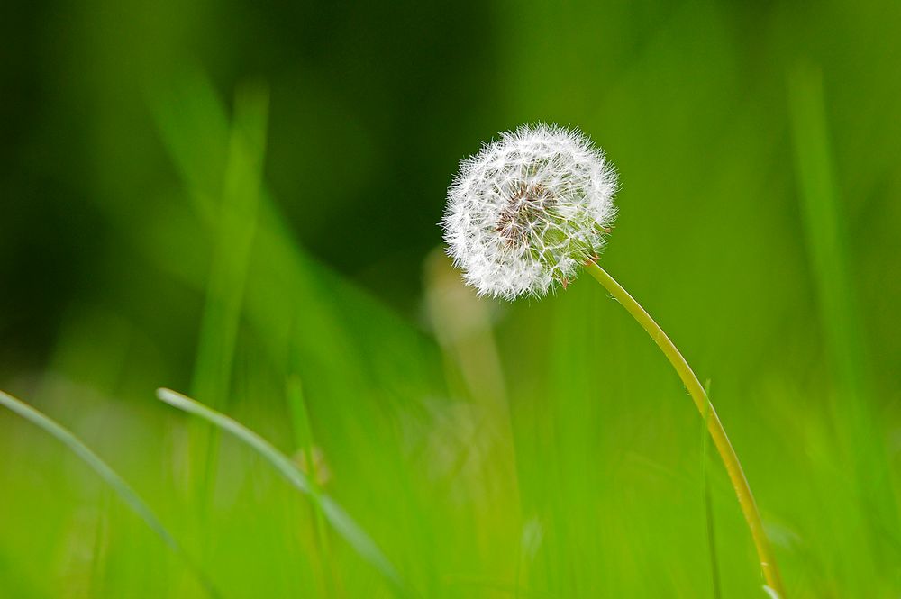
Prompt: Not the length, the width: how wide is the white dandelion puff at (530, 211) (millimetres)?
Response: ~39 millimetres

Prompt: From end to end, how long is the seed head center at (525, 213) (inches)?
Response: ~0.6 inches

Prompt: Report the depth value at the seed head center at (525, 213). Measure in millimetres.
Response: ~277 millimetres

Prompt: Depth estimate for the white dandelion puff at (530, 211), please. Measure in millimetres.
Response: ~276 millimetres

